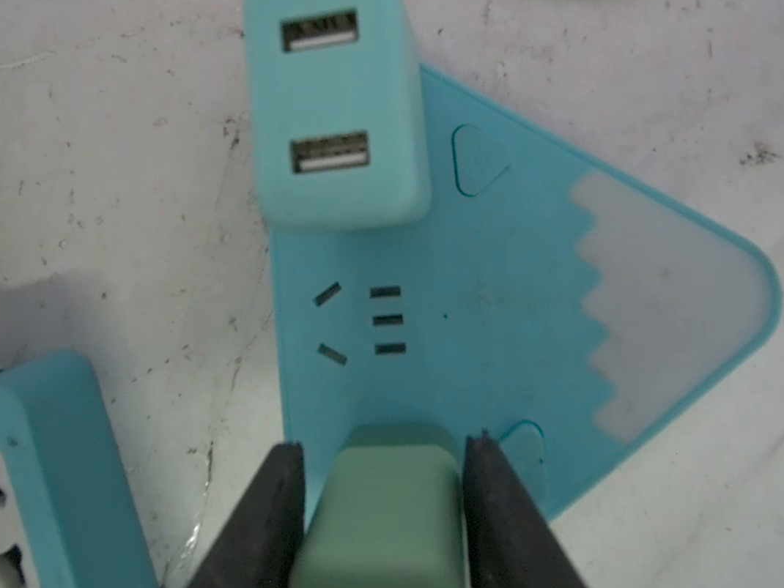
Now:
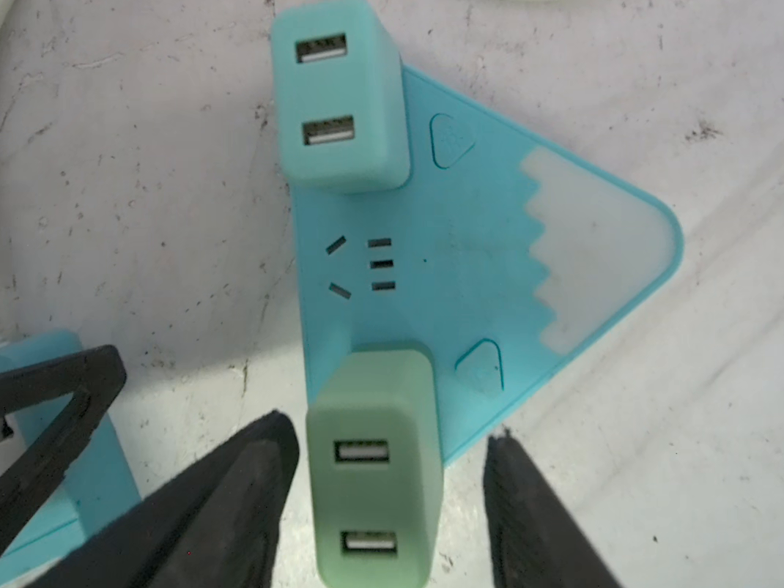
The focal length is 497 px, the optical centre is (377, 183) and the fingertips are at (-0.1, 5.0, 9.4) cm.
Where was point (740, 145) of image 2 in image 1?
out of view
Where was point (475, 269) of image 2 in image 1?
[511, 328]
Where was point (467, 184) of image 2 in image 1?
[501, 217]
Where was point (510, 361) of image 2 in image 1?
[557, 450]
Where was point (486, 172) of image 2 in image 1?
[526, 202]
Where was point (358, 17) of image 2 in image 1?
out of view
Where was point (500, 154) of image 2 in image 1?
[544, 178]
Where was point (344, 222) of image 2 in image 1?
[339, 264]
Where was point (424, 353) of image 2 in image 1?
[446, 446]
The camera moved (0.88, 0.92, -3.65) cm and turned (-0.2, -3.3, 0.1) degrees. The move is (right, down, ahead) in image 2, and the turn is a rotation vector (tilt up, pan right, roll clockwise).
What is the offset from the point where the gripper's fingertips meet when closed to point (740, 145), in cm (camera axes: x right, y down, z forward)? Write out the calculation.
In image 1: out of view, so can't triangulate
Estimated depth ≈ 19.2 cm
Right of the camera = (x - centre x) · depth / focal length = (740 - 377) · 19.2 / 497 = 14.0 cm
Down from the camera = (y - centre y) · depth / focal length = (145 - 183) · 19.2 / 497 = -1.5 cm
From the fingertips = (right, down, depth) - fingertips = (14.0, -1.5, 19.2) - (-0.1, 5.0, 9.4) = (14.1, -6.5, 9.8) cm
Between the fingers? no
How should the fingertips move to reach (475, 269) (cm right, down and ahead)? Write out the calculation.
In image 1: (511, 328)
Lens distortion: small
With the camera's turn undone = (511, 328) rotated by (0.2, 3.3, -0.1) degrees = (542, 328)
Disparity in x = 542 - 475 = 67 px
Pixels from centre = 542 - 377 = 165 px
Depth = (focal length · move right - pixels from centre · move ahead) / disparity = (497 · 0.88 - 165 · (-3.65)) / 67 = (437.36 - (-602.25)) / 67 = 1039.61 / 67 = 15.5 cm
Right of the camera ≈ 3.1 cm
Down from the camera ≈ 2.5 cm
From the fingertips = (right, down, depth) - fingertips = (3.1, 2.5, 15.5) - (-0.1, 5.0, 9.4) = (3.2, -2.5, 6.1) cm
Between the fingers? no
